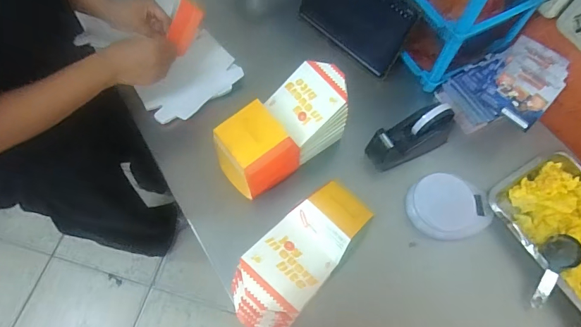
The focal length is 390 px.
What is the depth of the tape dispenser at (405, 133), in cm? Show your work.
Opposite edges: (366, 155), (454, 112)
Actual size ≈ 18.4 cm
Apparent size = sqrt((454 - 366)^2 + (155 - 112)^2) = 98 px
Distance from the camera = focal length * actual size / apparent size = 390 * 18.4 / 98 = 73.2 cm
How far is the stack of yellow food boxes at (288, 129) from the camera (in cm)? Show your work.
Opposite edges: (221, 169), (345, 77)
Actual size ≈ 27.1 cm
Apparent size = sqrt((345 - 221)^2 + (169 - 77)^2) = 154 px
Distance from the camera = focal length * actual size / apparent size = 390 * 27.1 / 154 = 68.6 cm
